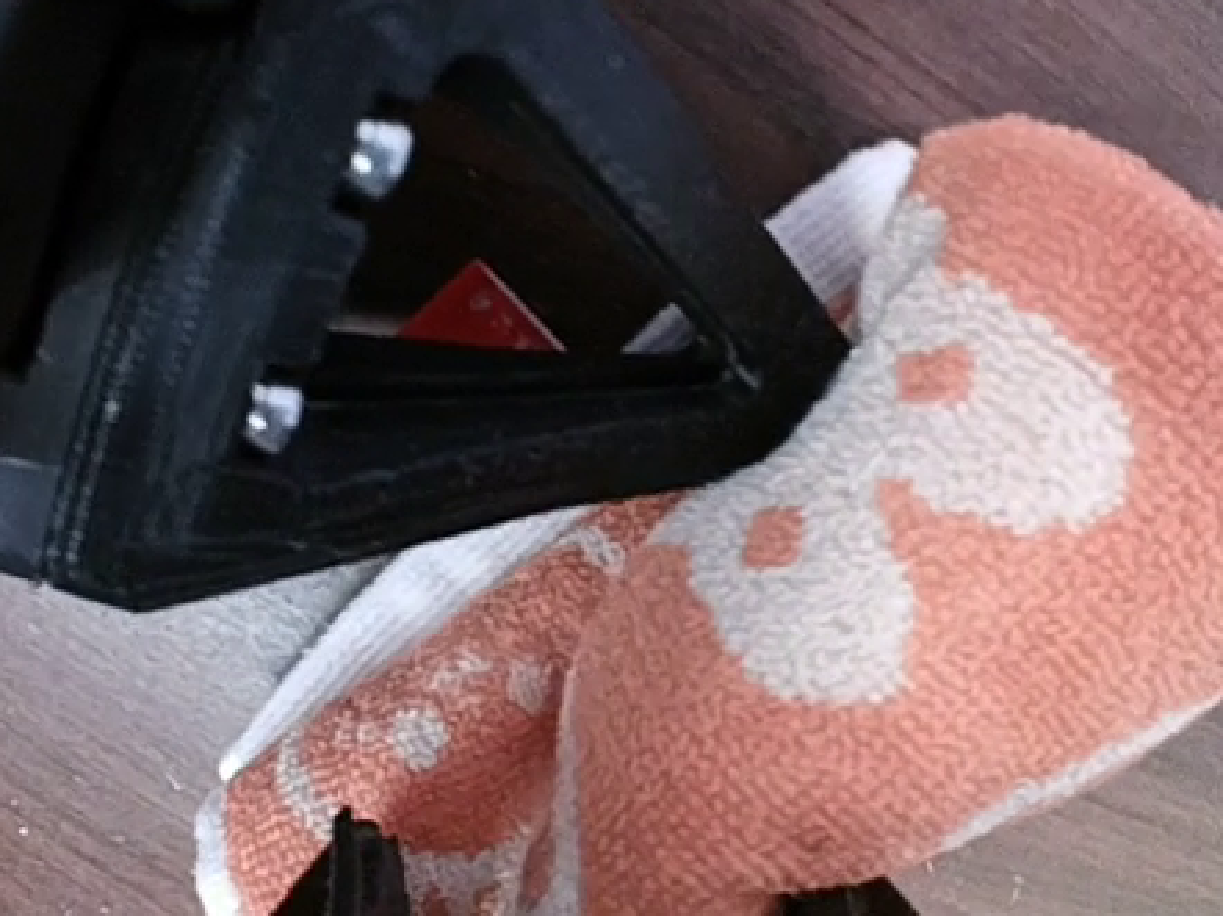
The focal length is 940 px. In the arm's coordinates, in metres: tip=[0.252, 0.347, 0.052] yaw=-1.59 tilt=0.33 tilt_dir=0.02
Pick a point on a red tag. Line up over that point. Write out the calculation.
Red tag: at (477, 311)
Spot straight below the gripper: (588, 865)
Gap right in the picture ≈ -0.013 m
Gap up in the picture ≈ 0.060 m
Picture right, in the arm's axes = (cos(yaw), sin(yaw)) = (cos(-1.59), sin(-1.59)) = (-0.019, -1.000)
Picture up, in the arm's axes = (-sin(yaw), cos(yaw)) = (1.000, -0.019)
Move = gap right · picture right + gap up · picture up = -0.013 · (-0.019, -1.000) + 0.060 · (1.000, -0.019) = (0.060, 0.012) m
New position = tip + move = (0.252, 0.347) + (0.060, 0.012) = (0.312, 0.359) m
Distance to move = √(0.060² + 0.012²) = 0.061 m
Lined up already (within 0.02 m)? 0.061 ≥ 0.02, so no
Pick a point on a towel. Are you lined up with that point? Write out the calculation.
Towel: at (1091, 466)
Spot straight below the gripper: (588, 865)
Gap right in the picture ≈ 0.038 m
Gap up in the picture ≈ 0.049 m
Picture right, in the arm's axes = (cos(yaw), sin(yaw)) = (cos(-1.59), sin(-1.59)) = (-0.019, -1.000)
Picture up, in the arm's axes = (-sin(yaw), cos(yaw)) = (1.000, -0.019)
Move = gap right · picture right + gap up · picture up = 0.038 · (-0.019, -1.000) + 0.049 · (1.000, -0.019) = (0.048, -0.039) m
New position = tip + move = (0.252, 0.347) + (0.048, -0.039) = (0.300, 0.308) m
Distance to move = √(0.048² + (-0.039)²) = 0.062 m
Lined up (within 0.02 m)? 0.062 ≥ 0.02, so no
